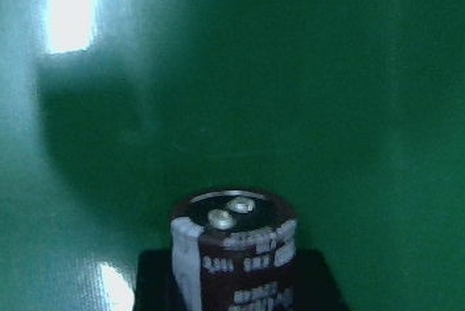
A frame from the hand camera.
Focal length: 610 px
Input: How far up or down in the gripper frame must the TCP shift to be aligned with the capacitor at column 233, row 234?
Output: That's 25 mm up, gripper frame.
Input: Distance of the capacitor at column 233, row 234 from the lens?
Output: Looks like 131 mm.
